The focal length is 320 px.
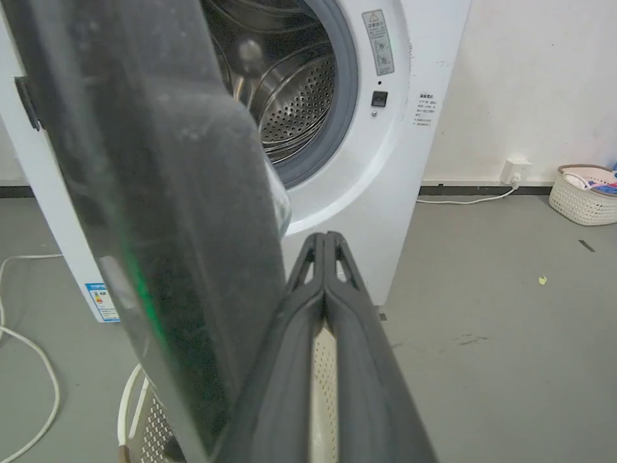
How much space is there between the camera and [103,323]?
0.694 metres

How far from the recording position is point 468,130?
1.056m

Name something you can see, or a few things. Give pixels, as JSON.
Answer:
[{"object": "door", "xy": [168, 193]}]

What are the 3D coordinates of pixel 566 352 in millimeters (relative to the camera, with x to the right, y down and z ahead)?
(590, 280, 666)

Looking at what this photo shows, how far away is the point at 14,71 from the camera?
15.04 inches

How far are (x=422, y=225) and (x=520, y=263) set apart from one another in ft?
1.041

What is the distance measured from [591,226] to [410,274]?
2.738 ft

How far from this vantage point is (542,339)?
0.695 m

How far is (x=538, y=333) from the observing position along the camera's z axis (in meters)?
0.706

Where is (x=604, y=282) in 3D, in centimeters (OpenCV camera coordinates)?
(87.9, 15.4, 84.7)

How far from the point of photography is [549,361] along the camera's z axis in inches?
25.48

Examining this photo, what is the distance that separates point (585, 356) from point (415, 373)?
1.367ft

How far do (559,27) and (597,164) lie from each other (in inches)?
25.38

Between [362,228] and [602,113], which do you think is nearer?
[362,228]

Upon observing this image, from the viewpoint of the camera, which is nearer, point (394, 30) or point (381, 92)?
point (394, 30)

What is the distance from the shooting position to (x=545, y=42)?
895 mm

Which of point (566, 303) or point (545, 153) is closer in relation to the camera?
point (566, 303)

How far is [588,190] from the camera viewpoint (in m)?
1.025
